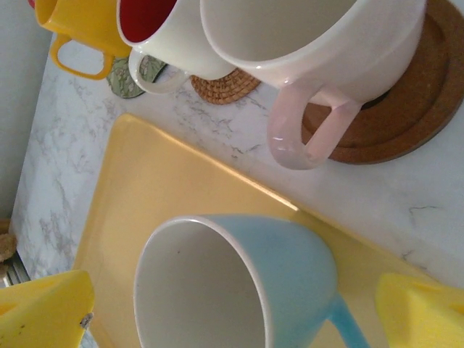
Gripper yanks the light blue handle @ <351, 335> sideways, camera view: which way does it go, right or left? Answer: left
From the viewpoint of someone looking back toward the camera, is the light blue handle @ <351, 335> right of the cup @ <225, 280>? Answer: no
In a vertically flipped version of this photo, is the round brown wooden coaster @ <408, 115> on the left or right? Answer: right
